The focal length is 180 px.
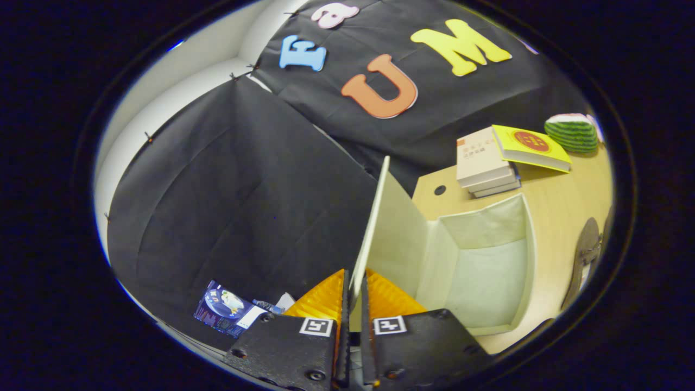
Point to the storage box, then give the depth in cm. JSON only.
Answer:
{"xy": [488, 266], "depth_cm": 29.7}

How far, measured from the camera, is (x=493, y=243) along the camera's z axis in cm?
31.5

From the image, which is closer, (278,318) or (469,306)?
(278,318)

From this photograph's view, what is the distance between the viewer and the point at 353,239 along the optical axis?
97.9cm

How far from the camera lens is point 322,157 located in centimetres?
91.1

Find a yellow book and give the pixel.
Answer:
[532, 147]

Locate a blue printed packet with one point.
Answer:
[225, 309]

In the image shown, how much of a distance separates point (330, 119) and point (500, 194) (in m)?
0.91

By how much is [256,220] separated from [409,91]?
38.32 inches

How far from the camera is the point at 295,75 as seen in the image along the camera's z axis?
2.361 feet

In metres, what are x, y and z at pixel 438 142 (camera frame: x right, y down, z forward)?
(0.404, -0.331, 0.736)

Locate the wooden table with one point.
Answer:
(559, 217)

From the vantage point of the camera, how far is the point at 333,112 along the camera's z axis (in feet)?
2.81

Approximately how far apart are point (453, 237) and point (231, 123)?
1095mm

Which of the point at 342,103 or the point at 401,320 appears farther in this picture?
the point at 342,103

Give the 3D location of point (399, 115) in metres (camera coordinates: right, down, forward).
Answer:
(0.216, -0.465, 0.723)

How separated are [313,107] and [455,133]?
0.76 meters

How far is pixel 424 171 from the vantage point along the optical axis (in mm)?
918

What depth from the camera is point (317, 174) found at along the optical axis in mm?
900

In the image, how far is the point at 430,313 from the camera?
64mm

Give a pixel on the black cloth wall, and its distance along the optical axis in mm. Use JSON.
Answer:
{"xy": [244, 206], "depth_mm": 736}
